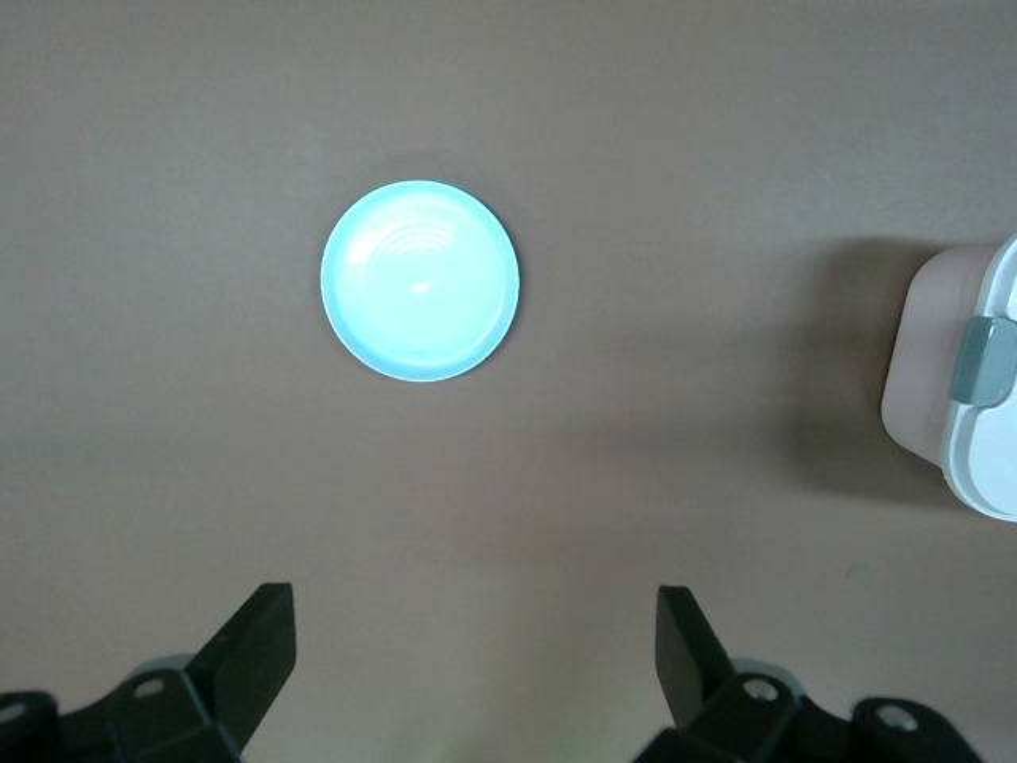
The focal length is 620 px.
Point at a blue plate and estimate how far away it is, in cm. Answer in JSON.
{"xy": [418, 266], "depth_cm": 58.5}
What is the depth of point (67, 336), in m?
0.61
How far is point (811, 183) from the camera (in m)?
0.57
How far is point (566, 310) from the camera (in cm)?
59.5
